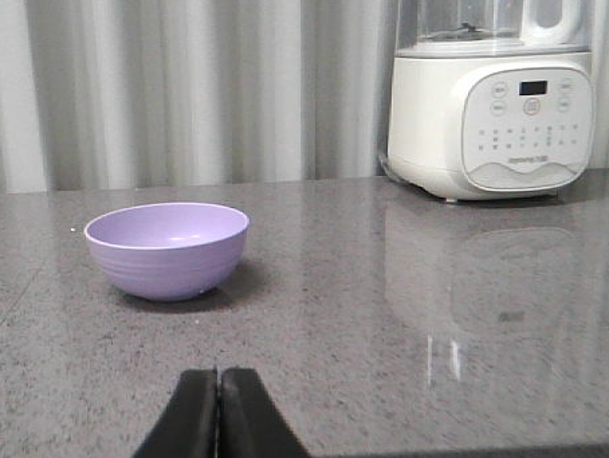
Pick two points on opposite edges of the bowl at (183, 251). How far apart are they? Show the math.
Real size ≈ 11.6 cm
Edge pixels: (90, 251), (242, 251)
Apparent size = 242 - 90 = 152 px
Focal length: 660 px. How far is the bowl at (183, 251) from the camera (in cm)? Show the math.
Depth = focal length × real size / apparent size = 660 × 11.6 / 152 = 50.4 cm
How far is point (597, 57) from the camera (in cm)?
88.5
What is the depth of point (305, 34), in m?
0.890
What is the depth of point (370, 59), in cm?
90.7
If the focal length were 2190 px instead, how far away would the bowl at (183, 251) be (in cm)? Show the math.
Depth = focal length × real size / apparent size = 2190 × 11.6 / 152 = 167.1 cm
